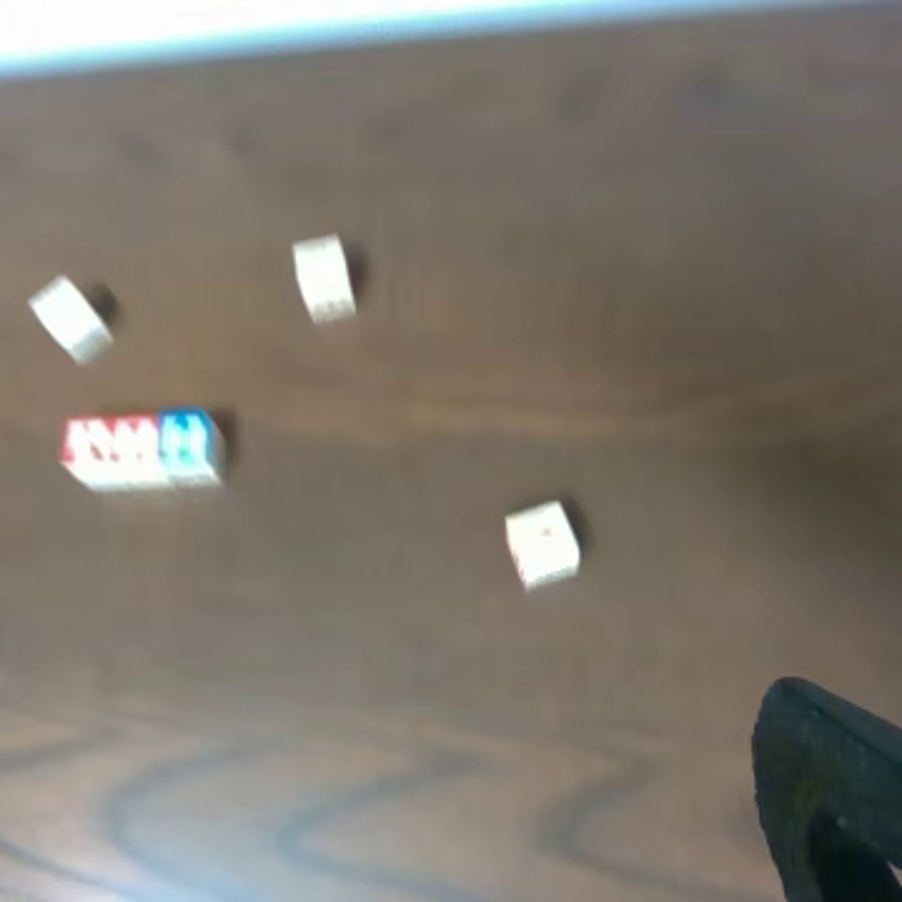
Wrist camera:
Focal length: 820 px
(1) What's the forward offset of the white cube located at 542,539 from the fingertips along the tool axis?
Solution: 30.2 centimetres
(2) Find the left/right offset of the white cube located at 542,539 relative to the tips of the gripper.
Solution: right 10.1 centimetres
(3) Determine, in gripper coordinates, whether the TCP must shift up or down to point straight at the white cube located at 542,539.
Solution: down
